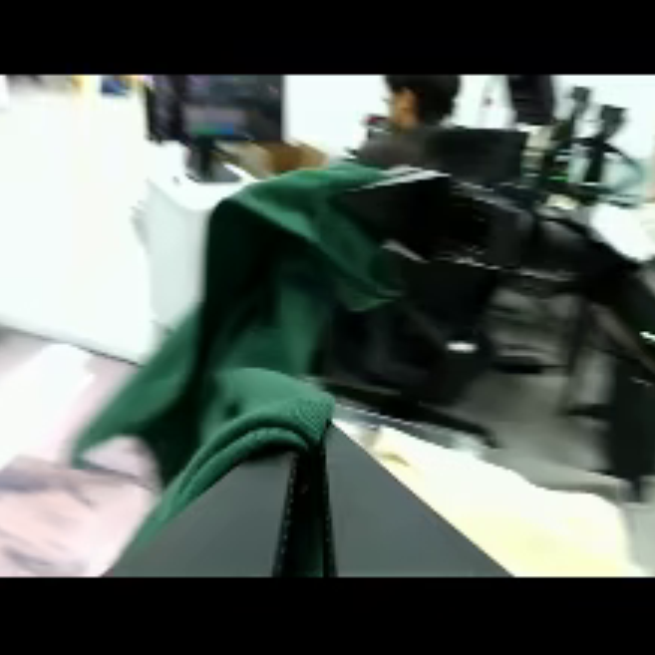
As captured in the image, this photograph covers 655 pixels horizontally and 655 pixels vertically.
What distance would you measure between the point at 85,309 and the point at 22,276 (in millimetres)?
223

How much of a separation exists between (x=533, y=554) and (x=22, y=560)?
26.67 inches

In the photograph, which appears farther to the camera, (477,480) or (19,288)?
(19,288)

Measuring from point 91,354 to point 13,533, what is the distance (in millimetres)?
478

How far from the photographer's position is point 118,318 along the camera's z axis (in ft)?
5.043

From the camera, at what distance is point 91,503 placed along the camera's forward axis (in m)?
1.030

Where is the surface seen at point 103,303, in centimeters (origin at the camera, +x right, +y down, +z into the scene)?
(-49.8, -5.3, 158.4)

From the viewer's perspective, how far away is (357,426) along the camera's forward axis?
1275 millimetres

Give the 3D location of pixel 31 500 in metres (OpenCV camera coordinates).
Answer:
(-0.426, 0.250, 1.017)

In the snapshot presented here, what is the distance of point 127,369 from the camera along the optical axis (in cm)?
135.3

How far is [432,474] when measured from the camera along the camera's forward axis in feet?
3.379

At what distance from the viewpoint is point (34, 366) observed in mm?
1318

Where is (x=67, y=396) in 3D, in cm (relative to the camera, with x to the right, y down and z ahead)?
(-45.7, 12.1, 124.7)

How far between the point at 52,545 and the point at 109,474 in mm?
156

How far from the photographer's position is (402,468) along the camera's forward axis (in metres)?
1.041

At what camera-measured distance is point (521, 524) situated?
98.8 cm

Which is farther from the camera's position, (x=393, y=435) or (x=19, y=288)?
(x=19, y=288)

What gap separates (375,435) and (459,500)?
0.276 meters

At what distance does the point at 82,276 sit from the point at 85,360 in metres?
0.400

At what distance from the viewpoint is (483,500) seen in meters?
1.008
